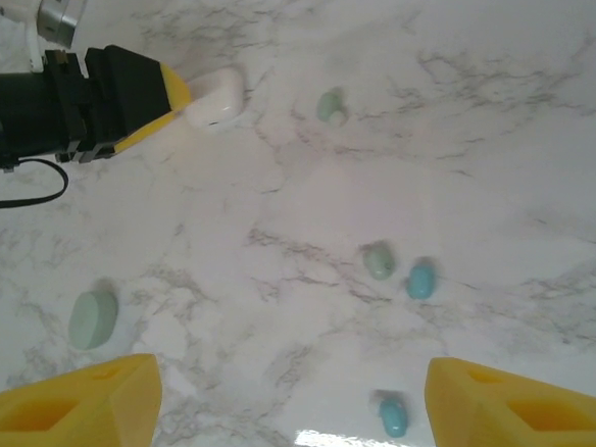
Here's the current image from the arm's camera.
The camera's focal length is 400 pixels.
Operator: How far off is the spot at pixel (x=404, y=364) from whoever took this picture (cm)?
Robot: 26.1 cm
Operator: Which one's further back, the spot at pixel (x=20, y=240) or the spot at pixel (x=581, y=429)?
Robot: The spot at pixel (x=20, y=240)
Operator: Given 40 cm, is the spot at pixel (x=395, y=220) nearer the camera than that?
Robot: Yes
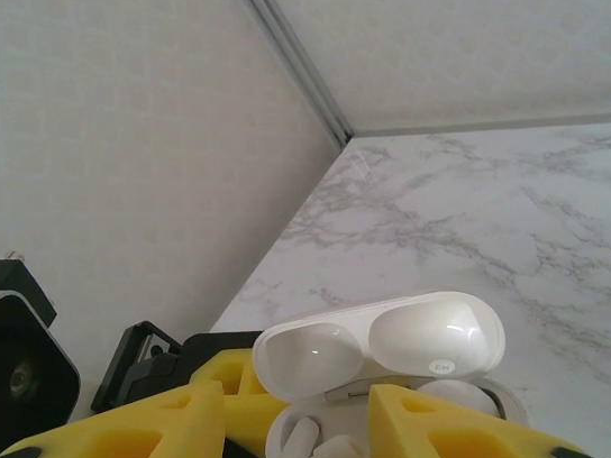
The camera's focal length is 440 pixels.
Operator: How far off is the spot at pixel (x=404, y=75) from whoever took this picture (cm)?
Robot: 72.1 cm
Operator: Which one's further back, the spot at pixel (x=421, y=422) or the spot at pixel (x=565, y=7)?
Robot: The spot at pixel (x=565, y=7)
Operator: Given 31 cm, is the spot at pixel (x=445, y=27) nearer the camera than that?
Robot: No
